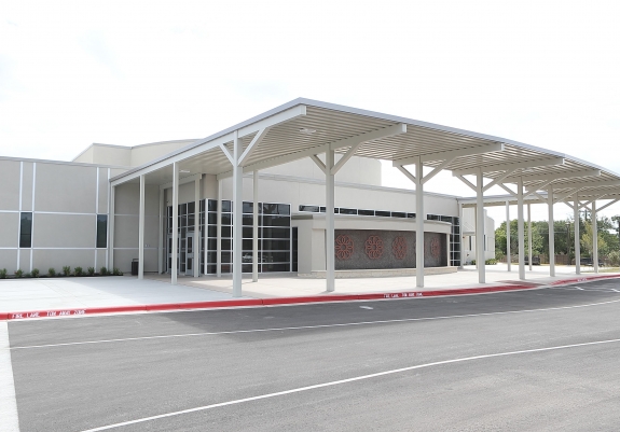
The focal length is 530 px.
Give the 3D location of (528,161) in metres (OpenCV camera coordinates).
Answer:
(9.72, -2.44, 23.53)

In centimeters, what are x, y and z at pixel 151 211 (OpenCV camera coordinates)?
(-929, -25, 3146)

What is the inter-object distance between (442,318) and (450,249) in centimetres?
2622

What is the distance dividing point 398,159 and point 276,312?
11477 millimetres

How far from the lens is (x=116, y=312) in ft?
45.7

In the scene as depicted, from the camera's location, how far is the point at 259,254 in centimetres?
2800

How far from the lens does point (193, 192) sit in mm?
28652

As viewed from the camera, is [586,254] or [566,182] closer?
[566,182]

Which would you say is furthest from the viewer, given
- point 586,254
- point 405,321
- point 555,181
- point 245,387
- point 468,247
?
point 586,254

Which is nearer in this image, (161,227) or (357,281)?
(357,281)

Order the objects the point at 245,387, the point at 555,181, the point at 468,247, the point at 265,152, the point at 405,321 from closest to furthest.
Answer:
the point at 245,387 → the point at 405,321 → the point at 265,152 → the point at 555,181 → the point at 468,247

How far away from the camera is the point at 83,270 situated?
28.7 meters

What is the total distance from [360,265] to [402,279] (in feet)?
9.66

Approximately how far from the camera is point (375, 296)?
58.0 ft

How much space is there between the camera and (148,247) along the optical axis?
102 ft

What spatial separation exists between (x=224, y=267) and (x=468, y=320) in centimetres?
1677

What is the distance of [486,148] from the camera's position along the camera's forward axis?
19752mm

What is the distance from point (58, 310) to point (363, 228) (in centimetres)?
1719

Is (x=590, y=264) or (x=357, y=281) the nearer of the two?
(x=357, y=281)

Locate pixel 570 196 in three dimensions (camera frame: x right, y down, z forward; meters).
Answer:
(16.75, -1.25, 33.99)

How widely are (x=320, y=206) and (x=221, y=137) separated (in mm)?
13271

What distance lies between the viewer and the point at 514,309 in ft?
48.9

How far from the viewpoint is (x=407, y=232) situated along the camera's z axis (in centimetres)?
3012
